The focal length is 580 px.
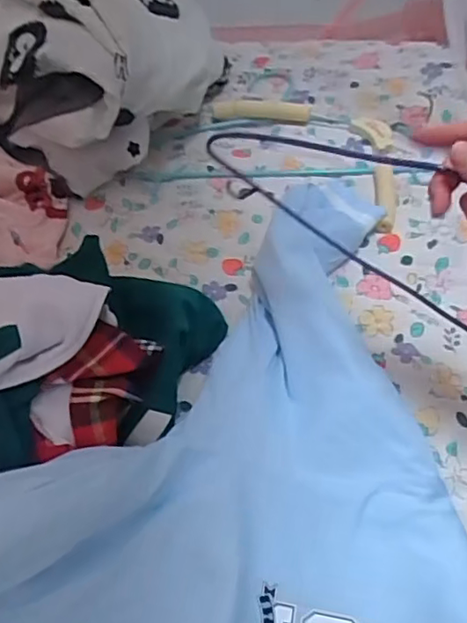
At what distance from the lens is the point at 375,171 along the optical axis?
0.766 metres

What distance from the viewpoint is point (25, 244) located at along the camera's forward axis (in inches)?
27.34

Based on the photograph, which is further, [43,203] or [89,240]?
[43,203]

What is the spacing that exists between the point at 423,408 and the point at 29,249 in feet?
1.572

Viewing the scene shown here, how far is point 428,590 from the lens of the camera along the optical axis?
1.511 feet

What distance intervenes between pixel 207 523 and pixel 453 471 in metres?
0.240

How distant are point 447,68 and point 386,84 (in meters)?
0.088

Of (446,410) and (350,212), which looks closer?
(446,410)

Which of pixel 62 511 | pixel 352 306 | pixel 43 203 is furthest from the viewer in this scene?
pixel 43 203

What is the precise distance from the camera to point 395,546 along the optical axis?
48.6cm

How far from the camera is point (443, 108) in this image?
2.795ft

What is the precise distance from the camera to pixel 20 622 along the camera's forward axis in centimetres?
43.1

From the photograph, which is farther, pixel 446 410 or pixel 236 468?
pixel 446 410

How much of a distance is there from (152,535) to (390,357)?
0.308 metres

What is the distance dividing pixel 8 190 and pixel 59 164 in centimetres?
7.2

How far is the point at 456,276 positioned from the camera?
0.695 meters

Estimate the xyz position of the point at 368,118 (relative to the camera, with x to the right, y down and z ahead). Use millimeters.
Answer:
(180, -259, 839)

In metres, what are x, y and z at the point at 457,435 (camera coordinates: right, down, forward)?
(0.214, 0.120, 0.565)

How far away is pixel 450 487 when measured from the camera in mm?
539

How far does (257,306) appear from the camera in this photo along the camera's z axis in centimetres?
64.8

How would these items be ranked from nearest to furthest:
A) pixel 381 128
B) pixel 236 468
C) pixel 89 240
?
pixel 236 468 → pixel 89 240 → pixel 381 128

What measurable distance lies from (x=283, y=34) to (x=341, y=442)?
2.287ft

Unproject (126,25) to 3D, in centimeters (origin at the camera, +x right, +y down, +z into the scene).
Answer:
(-11.8, -30.7, 65.2)
